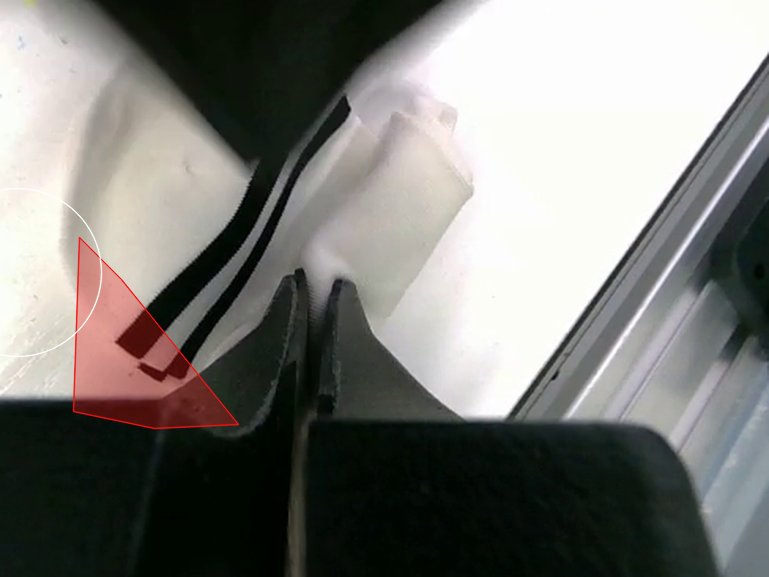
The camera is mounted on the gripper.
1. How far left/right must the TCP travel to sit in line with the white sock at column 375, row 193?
The sideways correction needed to align the end effector with the white sock at column 375, row 193 is 12 millimeters right.
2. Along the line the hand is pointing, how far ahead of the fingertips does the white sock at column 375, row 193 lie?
The approach depth from the fingertips to the white sock at column 375, row 193 is about 25 millimeters.
